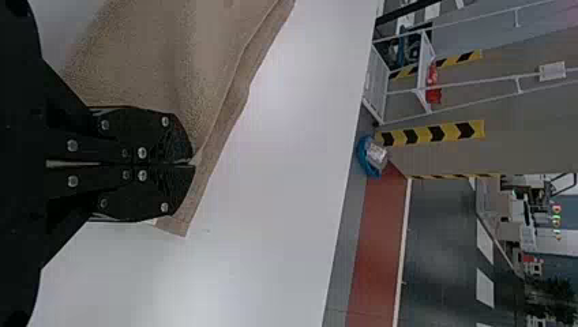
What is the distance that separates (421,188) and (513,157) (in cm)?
131.9

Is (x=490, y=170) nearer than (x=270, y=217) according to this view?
No

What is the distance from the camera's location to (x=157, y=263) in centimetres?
29.2

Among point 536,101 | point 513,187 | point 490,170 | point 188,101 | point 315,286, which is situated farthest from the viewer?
point 513,187

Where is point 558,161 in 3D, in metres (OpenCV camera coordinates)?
(1.900, -0.006, 2.105)

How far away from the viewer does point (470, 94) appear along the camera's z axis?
6.862ft

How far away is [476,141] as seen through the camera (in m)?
2.100

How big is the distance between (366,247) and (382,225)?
0.335 metres

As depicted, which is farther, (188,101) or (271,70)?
(271,70)

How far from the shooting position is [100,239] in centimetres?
25.7

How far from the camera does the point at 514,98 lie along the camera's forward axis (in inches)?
75.27

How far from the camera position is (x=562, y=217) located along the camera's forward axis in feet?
32.948

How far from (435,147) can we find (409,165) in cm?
42.3

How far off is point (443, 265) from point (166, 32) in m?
4.465

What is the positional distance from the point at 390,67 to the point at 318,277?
2.625 meters

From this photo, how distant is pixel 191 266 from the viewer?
32.0cm

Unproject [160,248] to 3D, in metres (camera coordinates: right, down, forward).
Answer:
(-0.134, 0.087, 0.296)

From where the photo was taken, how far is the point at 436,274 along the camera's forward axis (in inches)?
144.96

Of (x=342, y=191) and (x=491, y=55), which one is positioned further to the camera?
(x=491, y=55)

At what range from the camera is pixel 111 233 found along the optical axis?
26.4 cm

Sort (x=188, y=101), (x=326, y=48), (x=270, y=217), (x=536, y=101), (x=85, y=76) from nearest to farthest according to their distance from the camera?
(x=85, y=76)
(x=188, y=101)
(x=270, y=217)
(x=326, y=48)
(x=536, y=101)

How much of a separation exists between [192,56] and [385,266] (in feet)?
8.572

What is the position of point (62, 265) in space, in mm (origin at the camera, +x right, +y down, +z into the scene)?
(-186, 83, 236)
